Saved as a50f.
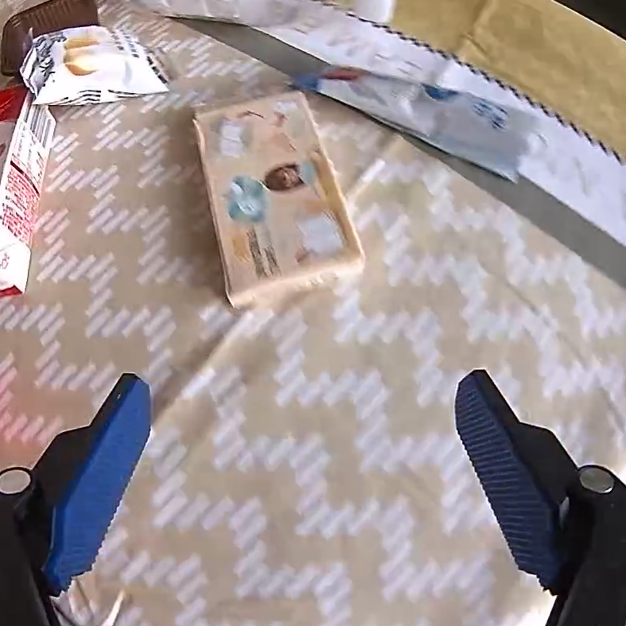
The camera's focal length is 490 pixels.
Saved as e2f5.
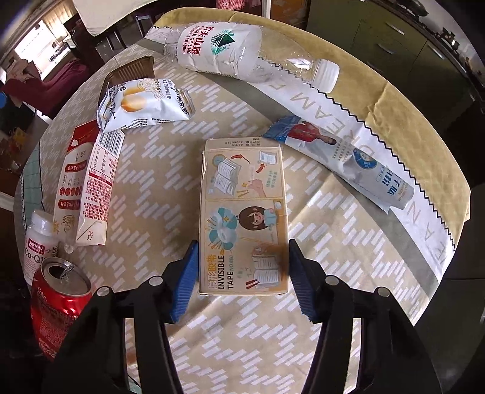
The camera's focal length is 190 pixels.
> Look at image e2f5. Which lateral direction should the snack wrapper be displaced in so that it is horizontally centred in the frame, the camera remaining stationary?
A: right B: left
B
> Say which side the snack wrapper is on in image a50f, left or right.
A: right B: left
B
